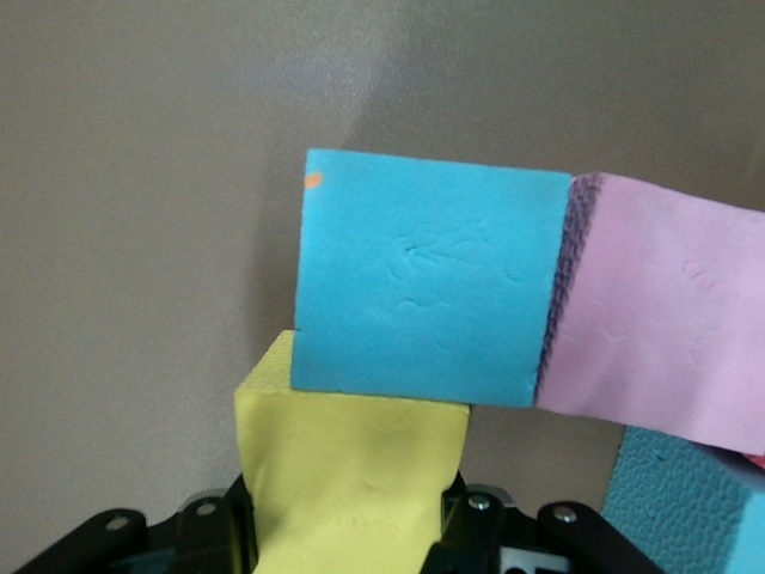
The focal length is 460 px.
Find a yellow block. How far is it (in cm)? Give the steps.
Location: (347, 472)
Edges: (240, 452), (460, 452)
Apparent size = 460 - 240 = 220 px
Real size ≈ 5.4 cm
Distance from the camera = focal length · real size / apparent size = 460 · 5.4 / 220 = 11.3 cm
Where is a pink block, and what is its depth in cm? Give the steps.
Location: (658, 347)
Edges: (650, 427), (699, 199)
Apparent size = √((699 - 650)² + (427 - 199)²) = 233 px
Real size ≈ 5.5 cm
Distance from the camera = focal length · real size / apparent size = 460 · 5.5 / 233 = 10.9 cm
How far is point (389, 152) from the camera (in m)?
0.16
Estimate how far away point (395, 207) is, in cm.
10.3
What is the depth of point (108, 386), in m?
0.18
